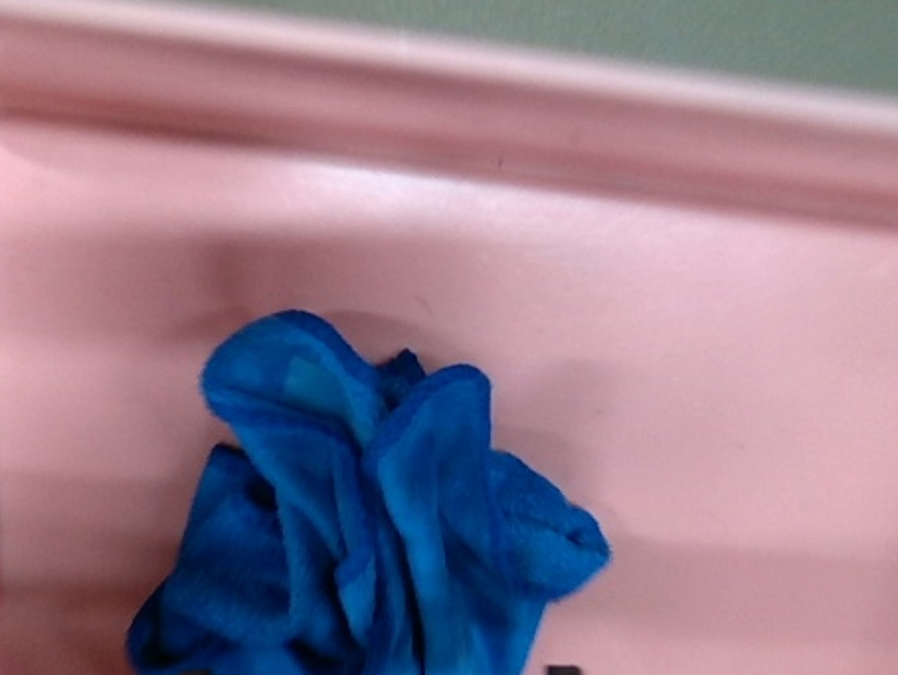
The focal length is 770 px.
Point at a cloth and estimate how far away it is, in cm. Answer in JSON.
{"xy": [370, 565], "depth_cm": 19.7}
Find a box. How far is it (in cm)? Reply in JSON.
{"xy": [752, 307], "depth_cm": 21.0}
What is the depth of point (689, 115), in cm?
10.7
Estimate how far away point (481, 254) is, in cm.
20.6
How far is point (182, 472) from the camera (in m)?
0.225
